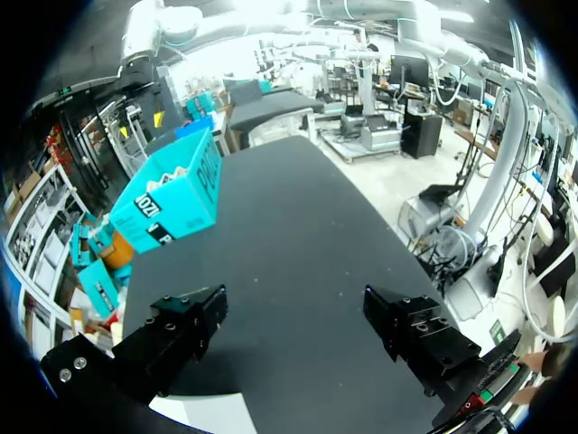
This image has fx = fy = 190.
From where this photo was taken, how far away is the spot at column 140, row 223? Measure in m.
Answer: 0.370 m
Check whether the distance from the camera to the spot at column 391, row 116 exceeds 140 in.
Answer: no
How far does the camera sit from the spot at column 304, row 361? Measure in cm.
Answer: 22.6 cm
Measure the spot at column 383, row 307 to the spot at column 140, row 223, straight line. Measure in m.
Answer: 0.524 m
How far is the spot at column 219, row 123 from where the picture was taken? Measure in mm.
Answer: 1341 mm
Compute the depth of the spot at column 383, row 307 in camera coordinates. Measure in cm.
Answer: 8.1 cm
